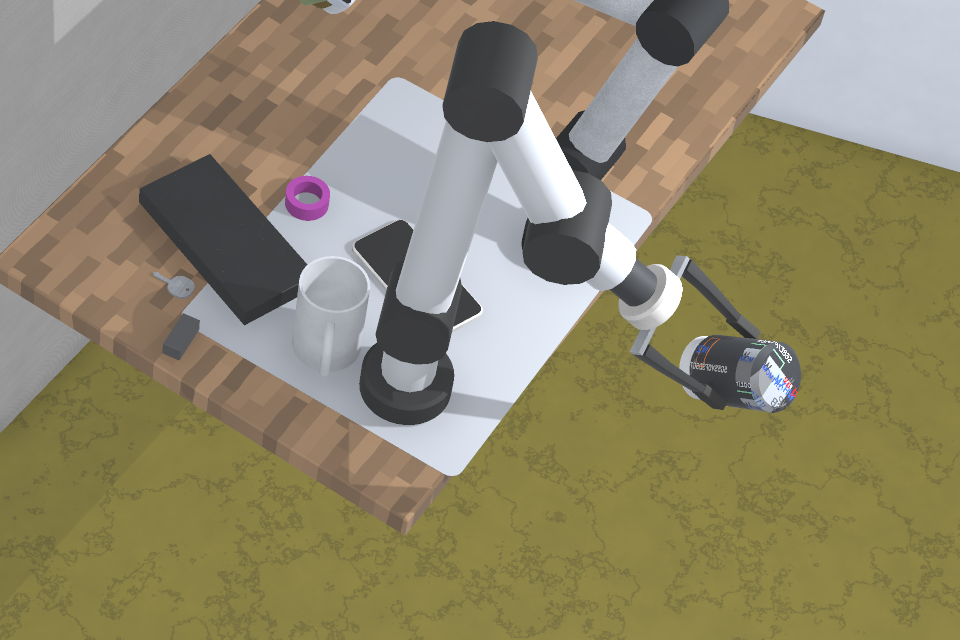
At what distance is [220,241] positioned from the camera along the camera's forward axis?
9.398ft

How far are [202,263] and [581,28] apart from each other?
593 mm

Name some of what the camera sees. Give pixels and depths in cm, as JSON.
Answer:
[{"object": "mug", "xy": [330, 314], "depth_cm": 273.0}, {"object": "jar", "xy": [744, 371], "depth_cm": 263.3}]

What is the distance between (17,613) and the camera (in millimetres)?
3516

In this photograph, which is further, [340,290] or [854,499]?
[854,499]

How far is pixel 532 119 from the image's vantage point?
2424 millimetres

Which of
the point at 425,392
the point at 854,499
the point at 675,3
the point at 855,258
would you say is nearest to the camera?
the point at 675,3

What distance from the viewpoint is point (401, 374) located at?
2.743m

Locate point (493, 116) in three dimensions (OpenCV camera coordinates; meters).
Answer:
(0.012, -0.183, 2.392)

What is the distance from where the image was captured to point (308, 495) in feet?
12.087

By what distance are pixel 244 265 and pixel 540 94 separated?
0.449m

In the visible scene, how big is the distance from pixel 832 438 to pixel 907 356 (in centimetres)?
20.4

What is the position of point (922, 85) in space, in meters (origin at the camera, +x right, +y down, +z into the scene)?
(0.678, -0.359, 4.072)

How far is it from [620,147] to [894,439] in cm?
120.0

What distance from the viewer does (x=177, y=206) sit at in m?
2.886

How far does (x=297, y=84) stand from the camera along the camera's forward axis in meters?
3.047

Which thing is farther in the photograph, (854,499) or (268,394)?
(854,499)

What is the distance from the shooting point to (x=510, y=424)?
379.9 centimetres
